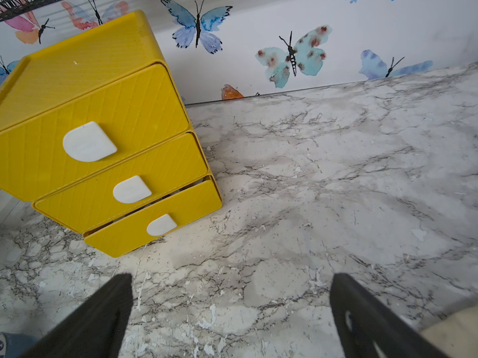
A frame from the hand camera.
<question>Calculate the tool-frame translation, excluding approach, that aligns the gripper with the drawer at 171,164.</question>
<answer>To center the drawer at 171,164 on the tool axis, the gripper moves 6.5 centimeters to the left and 2.3 centimeters down.</answer>
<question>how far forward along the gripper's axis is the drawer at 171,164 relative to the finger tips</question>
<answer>About 16.4 centimeters, forward only.</answer>
